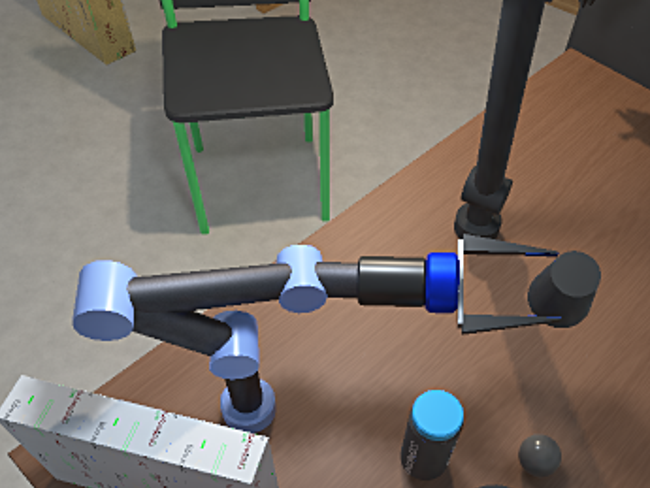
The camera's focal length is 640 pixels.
Question: Looking at this photo, what's the depth of the box at pixel (146, 453), in centimetres? Roughly is fine.
Answer: 66 cm.

Question: Estimate the true distance between point (466, 225) and the box at pixel (146, 453). (in centimetres) Roughly is fine.
Answer: 64 cm.

Question: Depth reading at the jar at pixel (432, 434), in centimetres? Roughly is fine.
Answer: 71 cm.

Question: Point (65, 447) and point (466, 225): which one is nearer to the camera?
Answer: Point (65, 447).

Question: Camera distance of point (161, 419), in centimetres? Roughly is fine.
Answer: 69 cm.

Question: How far does the camera sit from point (97, 483), in centimetres? Roughly is fine.
Answer: 80 cm.

Question: How far does point (46, 292) lie from the point of view of this shot, in centimetres? Roughly is fine.
Answer: 191 cm.

Question: How far is point (632, 21) from me, looking through this camera, in centimetres? Roughly is fine.
Answer: 133 cm.

